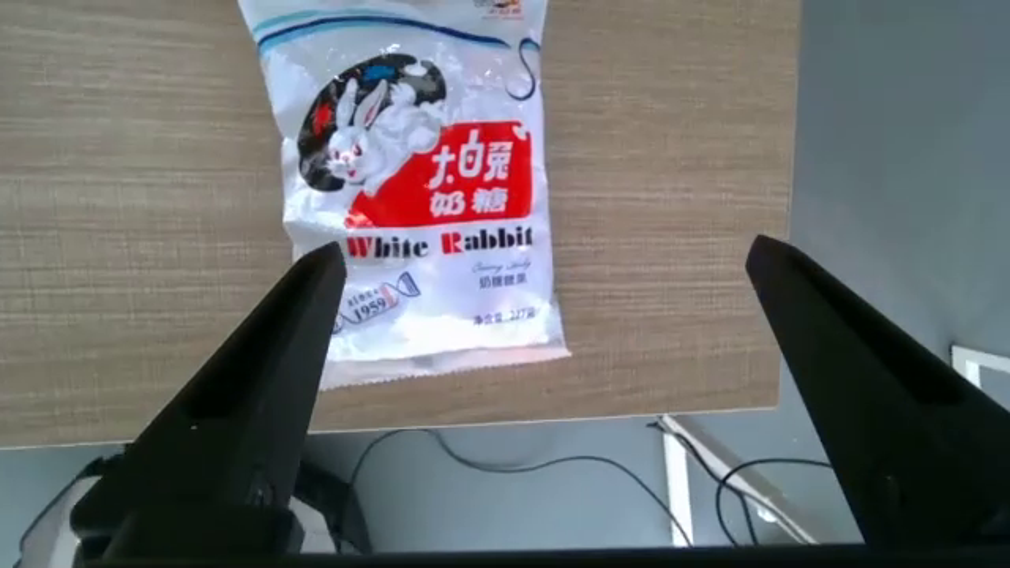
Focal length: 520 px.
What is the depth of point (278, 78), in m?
0.226
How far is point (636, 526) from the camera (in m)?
1.093
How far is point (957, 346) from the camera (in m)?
1.201
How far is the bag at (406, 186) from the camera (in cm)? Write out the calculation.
Physical size ~ 12.4 cm
Endpoints: (284, 194), (545, 177)
Size in the image = sqrt((545 - 284)**2 + (194 - 177)**2) = 262 px
Depth = focal length * physical size / size in the image = 520 * 12.4 / 262 = 24.6 cm
